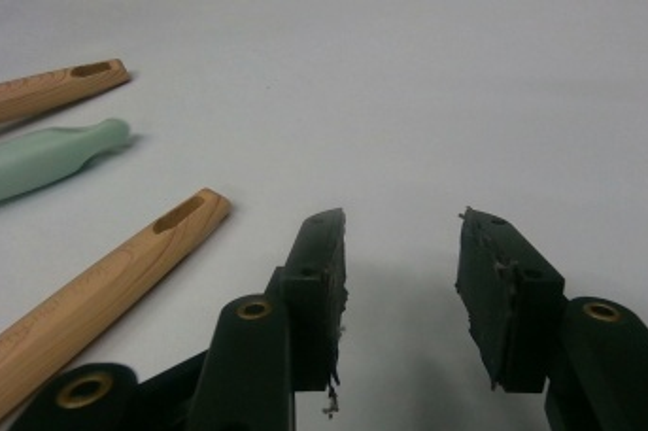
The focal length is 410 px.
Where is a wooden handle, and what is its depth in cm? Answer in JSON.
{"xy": [40, 343], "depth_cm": 12.7}
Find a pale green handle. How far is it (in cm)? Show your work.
Pixel: (14, 167)
Endpoints: (33, 132), (50, 182)
Span in the image = sqrt((50 - 33)^2 + (182 - 132)^2) = 53 px
Real span ≈ 2.5 cm
Depth = focal length * real span / span in the image = 410 * 2.5 / 53 = 19.3 cm
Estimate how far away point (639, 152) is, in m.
0.17
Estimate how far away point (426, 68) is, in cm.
22.7
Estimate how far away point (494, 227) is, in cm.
9.0
